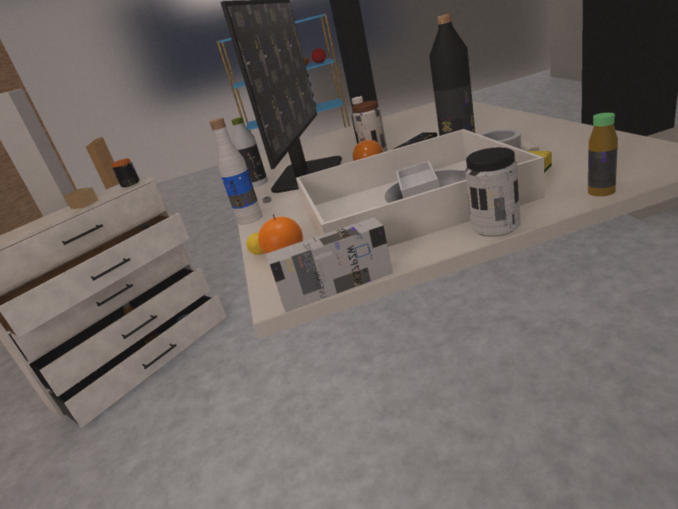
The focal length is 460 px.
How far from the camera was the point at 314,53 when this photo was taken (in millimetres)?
2568

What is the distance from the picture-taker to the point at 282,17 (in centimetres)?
122.5

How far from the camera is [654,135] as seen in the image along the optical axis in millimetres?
2102

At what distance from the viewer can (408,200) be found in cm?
77.2

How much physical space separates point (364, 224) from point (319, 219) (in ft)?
0.349

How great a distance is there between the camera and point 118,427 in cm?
174.7

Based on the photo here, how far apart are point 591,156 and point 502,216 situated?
0.199 m

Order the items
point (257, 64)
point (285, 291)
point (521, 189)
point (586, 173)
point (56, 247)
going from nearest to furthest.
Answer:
point (285, 291) → point (521, 189) → point (586, 173) → point (257, 64) → point (56, 247)

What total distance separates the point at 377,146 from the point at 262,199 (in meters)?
0.318

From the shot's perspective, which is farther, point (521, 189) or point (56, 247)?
point (56, 247)

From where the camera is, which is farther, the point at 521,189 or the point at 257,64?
the point at 257,64

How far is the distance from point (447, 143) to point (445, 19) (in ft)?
0.907

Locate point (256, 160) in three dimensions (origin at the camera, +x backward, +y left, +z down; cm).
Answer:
(-127.0, 22.6, -25.6)

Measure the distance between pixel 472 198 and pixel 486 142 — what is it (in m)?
0.287

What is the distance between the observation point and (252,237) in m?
0.867

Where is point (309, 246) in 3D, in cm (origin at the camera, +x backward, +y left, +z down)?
(-67.4, 4.2, -1.2)

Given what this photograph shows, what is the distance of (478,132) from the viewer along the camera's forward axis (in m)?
1.273

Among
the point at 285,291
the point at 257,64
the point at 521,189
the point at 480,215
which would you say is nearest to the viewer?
the point at 285,291

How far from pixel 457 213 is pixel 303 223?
33.0 cm

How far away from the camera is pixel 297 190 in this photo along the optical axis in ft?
3.889

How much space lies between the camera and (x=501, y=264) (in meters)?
2.139

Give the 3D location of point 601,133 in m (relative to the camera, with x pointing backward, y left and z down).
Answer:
(-0.743, -0.420, -0.193)

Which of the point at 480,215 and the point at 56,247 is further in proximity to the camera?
the point at 56,247
